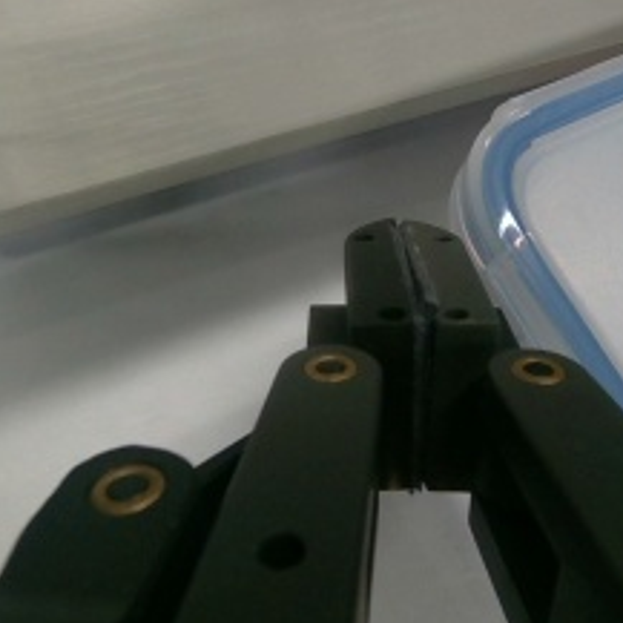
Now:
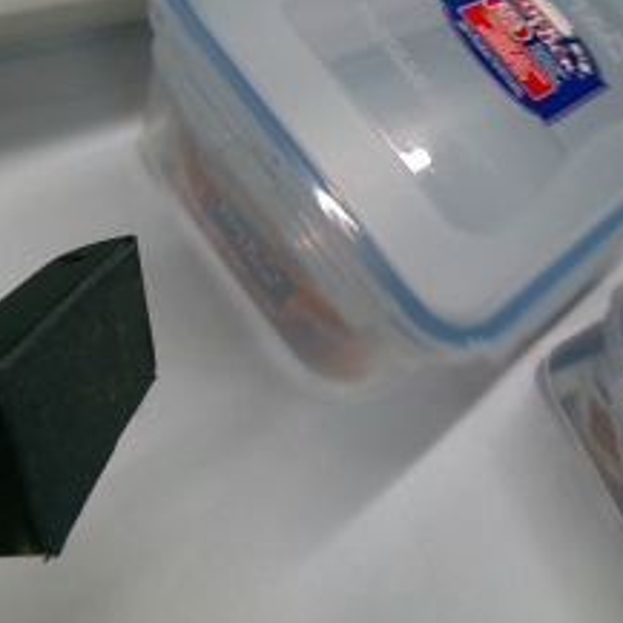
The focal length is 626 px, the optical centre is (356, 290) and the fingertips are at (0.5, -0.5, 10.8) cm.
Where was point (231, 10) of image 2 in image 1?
[577, 216]
